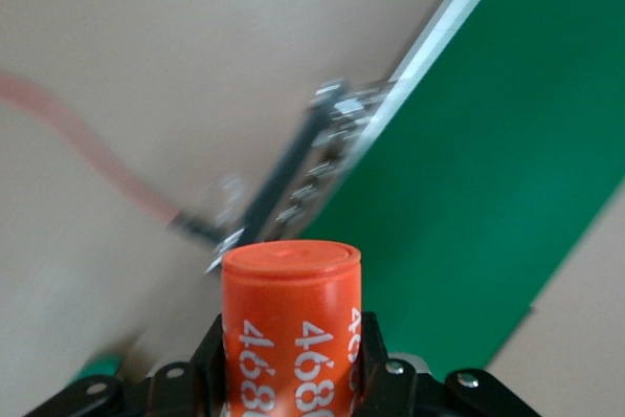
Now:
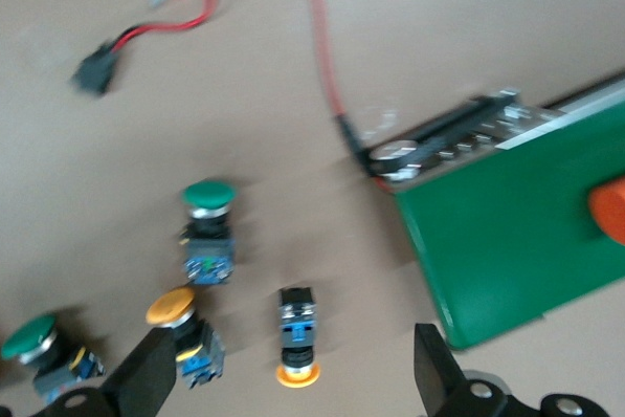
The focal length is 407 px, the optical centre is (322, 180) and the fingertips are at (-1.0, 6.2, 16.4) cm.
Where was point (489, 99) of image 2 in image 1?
[315, 106]
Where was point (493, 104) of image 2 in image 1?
[322, 111]
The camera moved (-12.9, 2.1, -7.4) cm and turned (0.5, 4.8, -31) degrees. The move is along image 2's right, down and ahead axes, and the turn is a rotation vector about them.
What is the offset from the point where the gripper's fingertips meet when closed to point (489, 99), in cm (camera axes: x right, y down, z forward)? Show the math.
In image 1: (315, 106)
Lens distortion: small
With the camera's turn undone = (315, 106) rotated by (-0.5, -4.8, 31) degrees = (321, 107)
Parallax in x = 321 − 489 = -168 px
Pixels from centre = 321 − 322 = -1 px
Depth = (focal length × move right − pixels from centre × move ahead) / parallax = (407 × (-12.9) − (-1) × (-7.4)) / (-168) = (-5250.3 − 7.4) / (-168) = -5257.7 / (-168) = 31.3 cm
Right of the camera = (x − centre x) × depth / focal length = (489 − 322) × 31.3 / 407 = 12.8 cm
Down from the camera = (y − centre y) × depth / focal length = (99 − 180) × 31.3 / 407 = -6.2 cm
Offset = (right, down, depth) − fingertips = (12.8, -6.2, 31.3) − (-1.0, 6.2, 16.4) = (13.8, -12.4, 14.9) cm
Between the fingers? no
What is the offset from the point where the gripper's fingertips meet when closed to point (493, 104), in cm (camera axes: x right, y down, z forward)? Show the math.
In image 1: (322, 111)
Lens distortion: small
With the camera's turn undone = (322, 111) rotated by (-0.5, -4.8, 31) degrees = (324, 115)
Parallax in x = 324 − 493 = -169 px
Pixels from centre = 324 − 322 = 2 px
Depth = (focal length × move right − pixels from centre × move ahead) / parallax = (407 × (-12.9) − 2 × (-7.4)) / (-169) = (-5250.3 − (-14.8)) / (-169) = -5235.5 / (-169) = 31.0 cm
Right of the camera = (x − centre x) × depth / focal length = (493 − 322) × 31.0 / 407 = 13.0 cm
Down from the camera = (y − centre y) × depth / focal length = (104 − 180) × 31.0 / 407 = -5.8 cm
Offset = (right, down, depth) − fingertips = (13.0, -5.8, 31.0) − (-1.0, 6.2, 16.4) = (14.0, -12.0, 14.6) cm
Between the fingers? no
